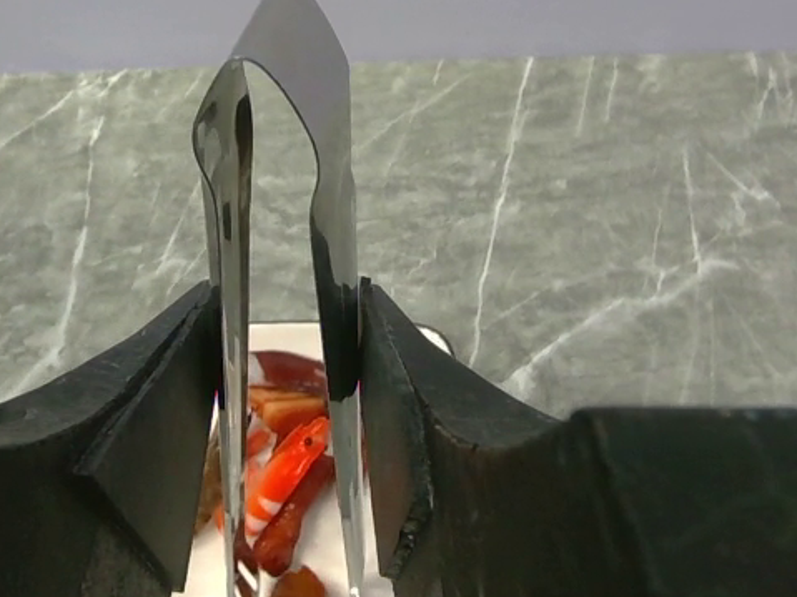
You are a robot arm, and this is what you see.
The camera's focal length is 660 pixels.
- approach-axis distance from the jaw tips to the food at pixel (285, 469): 1.7 cm
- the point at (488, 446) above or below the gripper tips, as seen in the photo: below
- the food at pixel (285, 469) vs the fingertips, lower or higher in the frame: lower
